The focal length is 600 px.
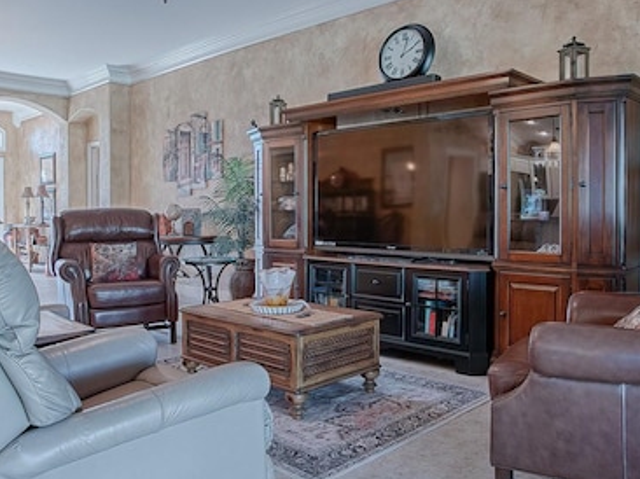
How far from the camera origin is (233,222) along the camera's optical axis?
246 inches

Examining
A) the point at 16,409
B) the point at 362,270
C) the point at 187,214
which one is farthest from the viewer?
the point at 187,214

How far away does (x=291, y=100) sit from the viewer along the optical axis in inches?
233

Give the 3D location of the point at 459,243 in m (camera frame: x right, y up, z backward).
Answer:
(0.97, -0.03, -4.19)

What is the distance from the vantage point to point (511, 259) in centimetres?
384

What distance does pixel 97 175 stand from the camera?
30.7 ft

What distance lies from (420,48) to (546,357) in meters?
3.26

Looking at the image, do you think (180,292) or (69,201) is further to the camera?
(69,201)

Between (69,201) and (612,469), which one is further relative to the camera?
(69,201)

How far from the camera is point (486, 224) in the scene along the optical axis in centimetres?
404

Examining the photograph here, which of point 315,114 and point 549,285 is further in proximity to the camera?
point 315,114

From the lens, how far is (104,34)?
21.5 ft

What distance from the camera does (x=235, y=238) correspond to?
20.7ft

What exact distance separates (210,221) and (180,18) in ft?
7.28

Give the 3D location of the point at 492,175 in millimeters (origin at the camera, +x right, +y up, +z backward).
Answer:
(1145, 429, -3980)

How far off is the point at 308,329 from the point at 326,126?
2542mm

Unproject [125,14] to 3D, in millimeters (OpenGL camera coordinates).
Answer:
(-1948, 2250, -5907)

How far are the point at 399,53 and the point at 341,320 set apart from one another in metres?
2.49

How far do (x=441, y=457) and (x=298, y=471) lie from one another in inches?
24.8

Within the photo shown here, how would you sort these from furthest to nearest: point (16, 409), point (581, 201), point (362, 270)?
point (362, 270)
point (581, 201)
point (16, 409)

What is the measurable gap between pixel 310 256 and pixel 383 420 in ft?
6.92

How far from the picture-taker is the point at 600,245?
3.51m

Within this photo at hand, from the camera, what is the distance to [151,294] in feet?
15.5
